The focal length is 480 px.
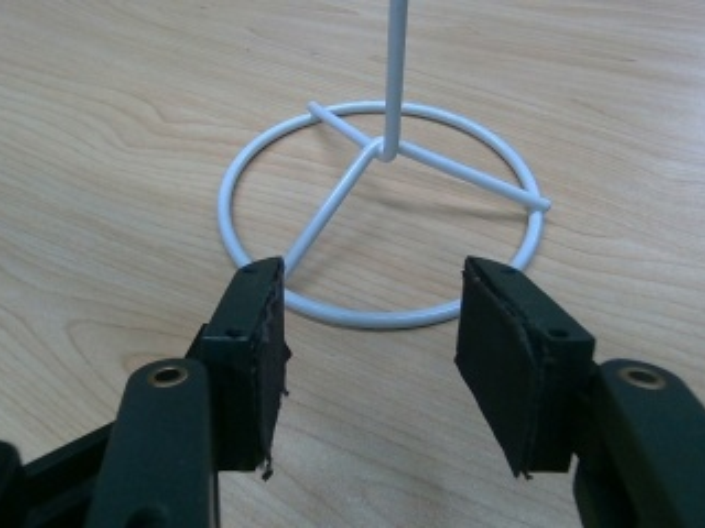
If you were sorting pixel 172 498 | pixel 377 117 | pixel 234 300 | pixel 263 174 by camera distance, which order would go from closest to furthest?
1. pixel 172 498
2. pixel 234 300
3. pixel 263 174
4. pixel 377 117

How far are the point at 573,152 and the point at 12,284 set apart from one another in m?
0.25

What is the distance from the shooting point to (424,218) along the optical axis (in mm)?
198

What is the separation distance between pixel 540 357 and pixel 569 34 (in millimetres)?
297

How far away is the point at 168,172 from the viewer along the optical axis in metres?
0.22

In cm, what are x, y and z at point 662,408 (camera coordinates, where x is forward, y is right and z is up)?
(6.4, 4.0, -1.9)

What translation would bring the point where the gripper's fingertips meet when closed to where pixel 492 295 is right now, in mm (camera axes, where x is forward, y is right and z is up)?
(-22, 22, 0)

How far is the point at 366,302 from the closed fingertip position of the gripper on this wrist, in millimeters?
59

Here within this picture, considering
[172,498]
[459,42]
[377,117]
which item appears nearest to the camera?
[172,498]

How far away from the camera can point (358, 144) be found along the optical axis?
0.21 metres

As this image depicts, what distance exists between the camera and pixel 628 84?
0.26 meters

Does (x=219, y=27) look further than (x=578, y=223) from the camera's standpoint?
Yes

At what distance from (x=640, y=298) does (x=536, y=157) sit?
81 millimetres

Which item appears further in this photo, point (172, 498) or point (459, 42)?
point (459, 42)

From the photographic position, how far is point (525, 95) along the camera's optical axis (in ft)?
0.84

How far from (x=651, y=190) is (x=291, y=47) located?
21.5cm

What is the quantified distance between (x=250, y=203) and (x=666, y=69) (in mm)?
244

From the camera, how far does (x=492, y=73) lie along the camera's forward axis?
0.27 metres

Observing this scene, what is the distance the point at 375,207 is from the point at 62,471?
15.9cm

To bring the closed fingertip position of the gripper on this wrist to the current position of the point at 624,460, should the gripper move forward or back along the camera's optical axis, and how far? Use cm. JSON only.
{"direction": "back", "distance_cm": 5.2}

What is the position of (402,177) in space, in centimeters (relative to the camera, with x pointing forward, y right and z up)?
(21.5, 2.2, 3.9)

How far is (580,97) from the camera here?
255mm

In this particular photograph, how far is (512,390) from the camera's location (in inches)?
3.27

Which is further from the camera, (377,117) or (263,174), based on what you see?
(377,117)

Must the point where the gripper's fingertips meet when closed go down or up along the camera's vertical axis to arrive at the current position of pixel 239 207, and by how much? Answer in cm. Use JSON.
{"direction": "up", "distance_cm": 3.1}

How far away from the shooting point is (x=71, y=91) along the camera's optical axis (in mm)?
269

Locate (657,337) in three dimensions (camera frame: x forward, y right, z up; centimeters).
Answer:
(16.2, 10.1, -2.4)
